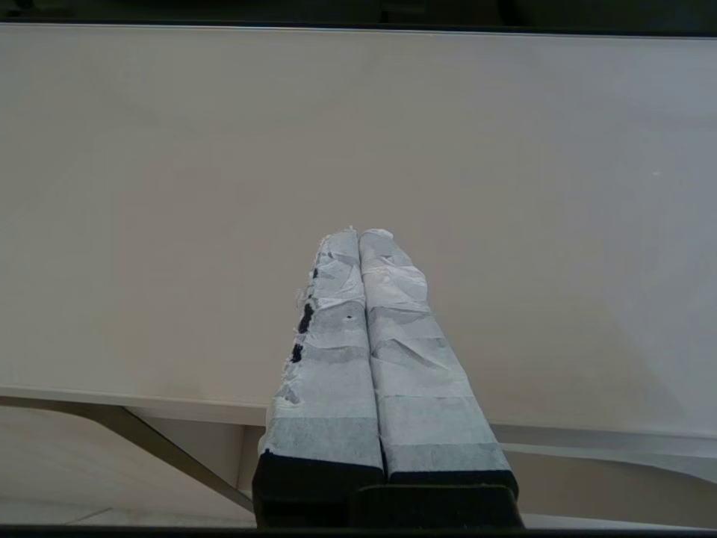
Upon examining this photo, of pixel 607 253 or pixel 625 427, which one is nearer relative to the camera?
pixel 625 427

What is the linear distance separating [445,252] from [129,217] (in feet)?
0.590

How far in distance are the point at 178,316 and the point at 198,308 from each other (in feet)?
0.034

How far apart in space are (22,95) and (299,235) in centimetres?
23.1

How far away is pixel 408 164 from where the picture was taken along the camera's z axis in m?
0.296

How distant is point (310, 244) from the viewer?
0.262m

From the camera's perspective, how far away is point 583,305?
25.2 cm

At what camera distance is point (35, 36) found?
34.5cm

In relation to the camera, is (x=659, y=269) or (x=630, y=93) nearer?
(x=659, y=269)

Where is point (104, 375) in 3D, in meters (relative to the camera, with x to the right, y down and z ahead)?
(-0.122, 0.051, 0.221)

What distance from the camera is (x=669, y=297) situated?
257mm

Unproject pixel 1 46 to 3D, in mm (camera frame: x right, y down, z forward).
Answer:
(-268, -167, 339)

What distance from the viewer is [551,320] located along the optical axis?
0.247 m

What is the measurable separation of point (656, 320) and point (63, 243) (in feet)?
1.033

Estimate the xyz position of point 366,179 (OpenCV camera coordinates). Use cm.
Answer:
(0.4, -5.3, 28.9)

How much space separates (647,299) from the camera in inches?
10.05

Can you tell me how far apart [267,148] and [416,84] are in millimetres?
113

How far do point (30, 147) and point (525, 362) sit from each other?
1.049 feet

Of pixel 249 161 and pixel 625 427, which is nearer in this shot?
pixel 625 427

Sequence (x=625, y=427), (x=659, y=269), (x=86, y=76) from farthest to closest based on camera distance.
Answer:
(x=86, y=76) > (x=659, y=269) > (x=625, y=427)

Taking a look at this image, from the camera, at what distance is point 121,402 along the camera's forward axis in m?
0.219

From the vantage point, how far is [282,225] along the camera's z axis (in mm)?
270

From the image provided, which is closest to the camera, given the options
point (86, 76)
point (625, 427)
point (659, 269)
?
point (625, 427)
